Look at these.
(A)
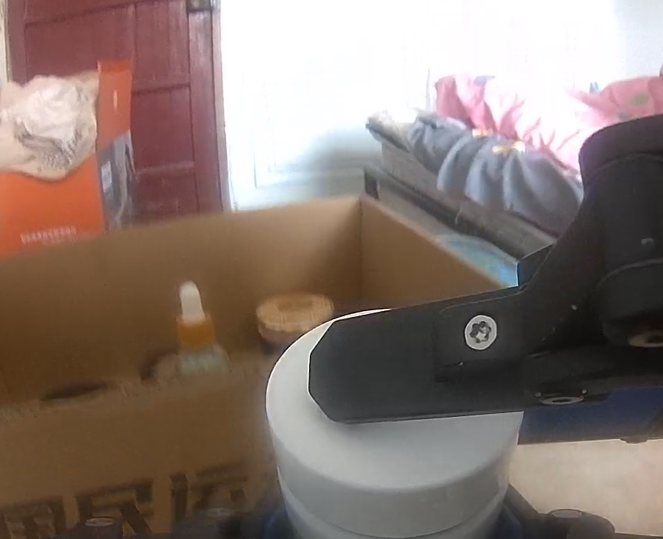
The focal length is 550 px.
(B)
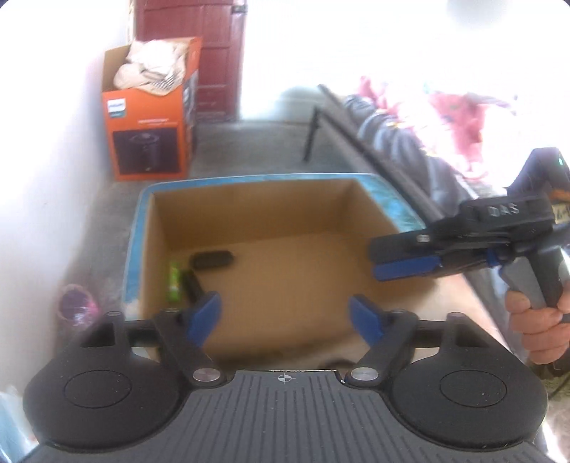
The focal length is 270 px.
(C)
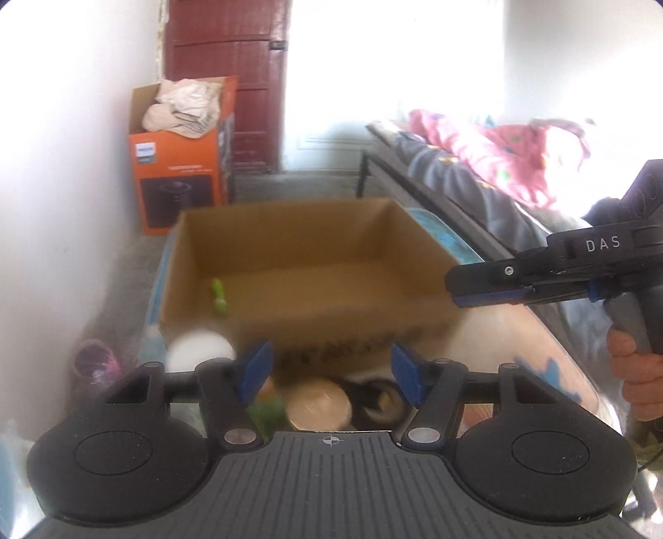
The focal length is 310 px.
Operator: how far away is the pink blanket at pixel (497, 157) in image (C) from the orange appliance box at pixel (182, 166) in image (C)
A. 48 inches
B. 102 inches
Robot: A
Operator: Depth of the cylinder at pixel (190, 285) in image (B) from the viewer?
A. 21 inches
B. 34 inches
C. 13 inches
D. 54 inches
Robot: C
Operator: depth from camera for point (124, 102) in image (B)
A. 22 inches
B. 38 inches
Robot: B
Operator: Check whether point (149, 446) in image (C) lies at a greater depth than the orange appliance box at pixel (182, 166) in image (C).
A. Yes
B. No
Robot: B
